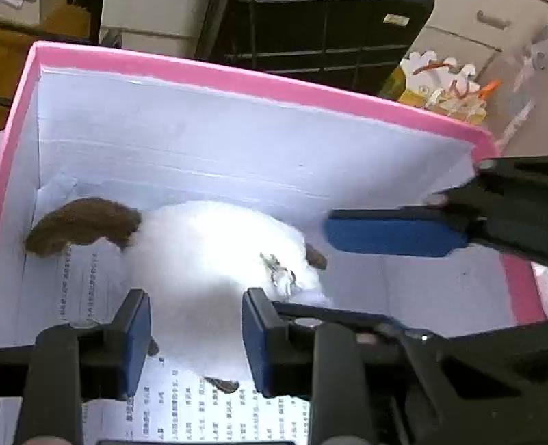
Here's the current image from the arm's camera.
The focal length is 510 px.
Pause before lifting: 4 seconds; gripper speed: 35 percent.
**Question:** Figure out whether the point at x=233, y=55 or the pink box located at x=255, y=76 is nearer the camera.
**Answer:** the pink box located at x=255, y=76

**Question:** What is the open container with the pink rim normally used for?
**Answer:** It is used for holding or storing things.

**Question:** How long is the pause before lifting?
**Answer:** 4 seconds

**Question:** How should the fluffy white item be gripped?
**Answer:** Gently, around its soft body

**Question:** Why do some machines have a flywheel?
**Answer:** A flywheel stores rotational energy and helps keep the machine's speed steady.

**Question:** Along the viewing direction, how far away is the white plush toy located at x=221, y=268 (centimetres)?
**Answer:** 19.3 cm

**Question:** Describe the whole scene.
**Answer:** A fluffy white plush toy with brown parts lies inside an open box with a pink rim and a pale interior. Printed text is visible on the surface beneath the toy. Dark gripper parts with blue pads reach in from the front and right, and a black slatted object stands behind the box.

